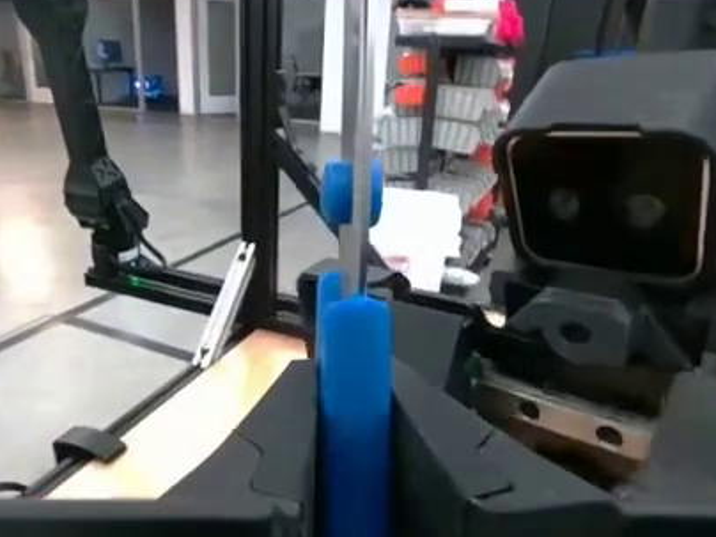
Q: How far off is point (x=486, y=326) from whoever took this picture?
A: Roughly 178 mm.
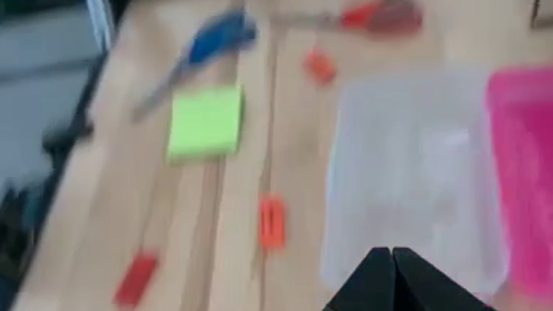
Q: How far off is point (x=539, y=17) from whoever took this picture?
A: Roughly 477 mm.
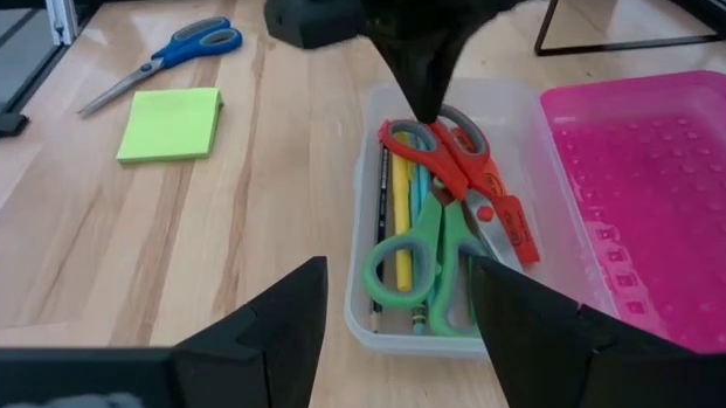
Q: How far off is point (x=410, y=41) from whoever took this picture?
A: Roughly 213 mm.
